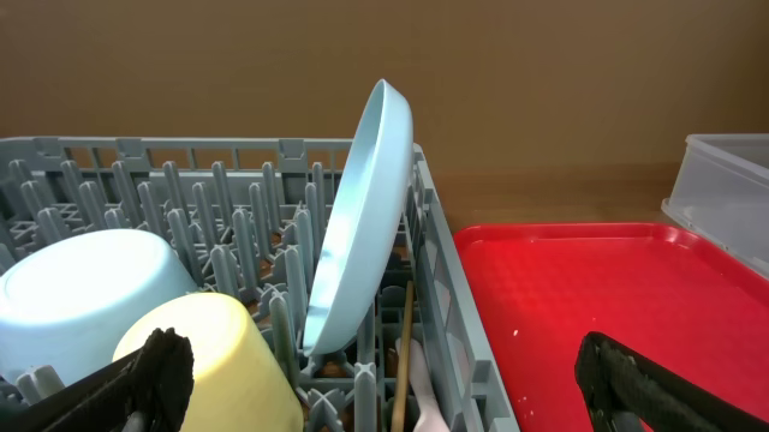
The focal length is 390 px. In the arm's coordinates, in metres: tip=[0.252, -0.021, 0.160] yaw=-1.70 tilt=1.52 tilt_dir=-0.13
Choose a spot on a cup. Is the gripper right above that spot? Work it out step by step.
Cup: at (206, 359)
Where the gripper would land: below the image
Gap right in the image: about -0.070 m
Gap up in the image: about 0.042 m
Image right, in the arm's axes = (cos(yaw), sin(yaw)) = (cos(-1.70), sin(-1.70)) = (-0.129, -0.992)
Image up, in the arm's axes = (-sin(yaw), cos(yaw)) = (0.992, -0.129)
Move = gap right * image right + gap up * image up = -0.070 * (-0.129, -0.992) + 0.042 * (0.992, -0.129) = (0.051, 0.064) m
Target = tip + move = (0.252, -0.021) + (0.051, 0.064) = (0.303, 0.043) m
Distance to move = sqrt(0.051^2 + 0.064^2) = 0.082 m
Lined up (within 0.02 m)? 0.082 >= 0.02, so no
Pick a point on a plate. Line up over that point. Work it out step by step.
Plate: at (359, 216)
Where the gripper would land: below the image
Gap right in the image: about -0.010 m
Gap up in the image: about 0.086 m
Image right, in the arm's axes = (cos(yaw), sin(yaw)) = (cos(-1.70), sin(-1.70)) = (-0.129, -0.992)
Image up, in the arm's axes = (-sin(yaw), cos(yaw)) = (0.992, -0.129)
Move = gap right * image right + gap up * image up = -0.010 * (-0.129, -0.992) + 0.086 * (0.992, -0.129) = (0.087, -0.001) m
Target = tip + move = (0.252, -0.021) + (0.087, -0.001) = (0.339, -0.022) m
Distance to move = sqrt(0.087^2 + (-0.001)^2) = 0.087 m
Lined up before moving (within 0.02 m)? 0.087 >= 0.02, so no
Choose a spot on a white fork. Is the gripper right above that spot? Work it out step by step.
White fork: at (423, 384)
Where the gripper would land: below the image
Gap right in the image: about 0.029 m
Gap up in the image: about 0.098 m
Image right, in the arm's axes = (cos(yaw), sin(yaw)) = (cos(-1.70), sin(-1.70)) = (-0.129, -0.992)
Image up, in the arm's axes = (-sin(yaw), cos(yaw)) = (0.992, -0.129)
Move = gap right * image right + gap up * image up = 0.029 * (-0.129, -0.992) + 0.098 * (0.992, -0.129) = (0.093, -0.041) m
Target = tip + move = (0.252, -0.021) + (0.093, -0.041) = (0.345, -0.062) m
Distance to move = sqrt(0.093^2 + (-0.041)^2) = 0.102 m
Lined up (within 0.02 m)? 0.102 >= 0.02, so no
